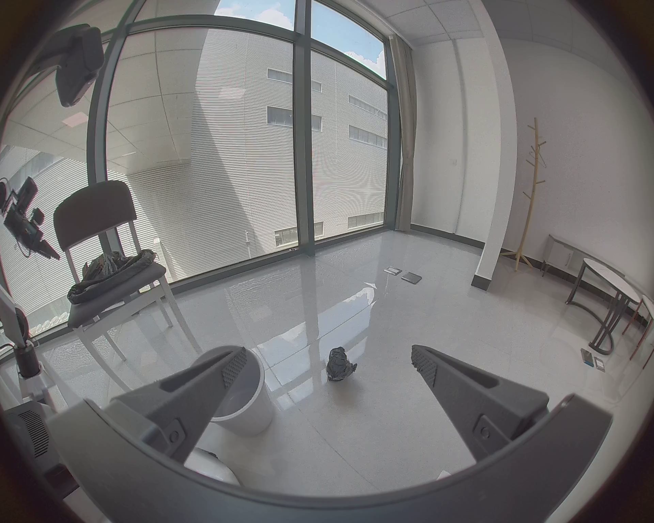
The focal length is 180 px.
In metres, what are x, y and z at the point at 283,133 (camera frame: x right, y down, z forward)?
(-0.348, -1.028, 1.186)

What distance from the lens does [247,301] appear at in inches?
37.33

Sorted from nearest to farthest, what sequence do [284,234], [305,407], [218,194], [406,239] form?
[305,407], [218,194], [284,234], [406,239]

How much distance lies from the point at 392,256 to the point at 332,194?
0.827 m

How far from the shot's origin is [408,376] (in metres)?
0.542

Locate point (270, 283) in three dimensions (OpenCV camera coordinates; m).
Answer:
(-0.374, 0.136, 1.126)

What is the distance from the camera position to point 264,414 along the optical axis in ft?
1.142

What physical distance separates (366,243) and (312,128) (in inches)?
47.72

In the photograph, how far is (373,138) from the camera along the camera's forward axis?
5.745 feet

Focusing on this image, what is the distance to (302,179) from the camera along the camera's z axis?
1.320 meters

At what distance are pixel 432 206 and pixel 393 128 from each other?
1.123 metres

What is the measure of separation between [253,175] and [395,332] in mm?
1362

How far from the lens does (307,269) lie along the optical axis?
130.6 centimetres

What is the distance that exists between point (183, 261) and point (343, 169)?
1623 mm

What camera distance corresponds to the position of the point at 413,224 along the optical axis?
92.33 inches

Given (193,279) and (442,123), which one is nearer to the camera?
(193,279)

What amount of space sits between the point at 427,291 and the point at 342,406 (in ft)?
2.807

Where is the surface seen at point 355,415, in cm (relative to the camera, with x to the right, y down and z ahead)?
(8.6, 47.3, 43.2)

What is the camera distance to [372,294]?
101.5cm

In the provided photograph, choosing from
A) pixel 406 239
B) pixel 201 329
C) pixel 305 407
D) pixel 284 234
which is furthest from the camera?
pixel 406 239

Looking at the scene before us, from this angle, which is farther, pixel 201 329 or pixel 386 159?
pixel 386 159

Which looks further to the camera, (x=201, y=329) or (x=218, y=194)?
(x=218, y=194)

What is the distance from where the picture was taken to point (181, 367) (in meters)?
0.525
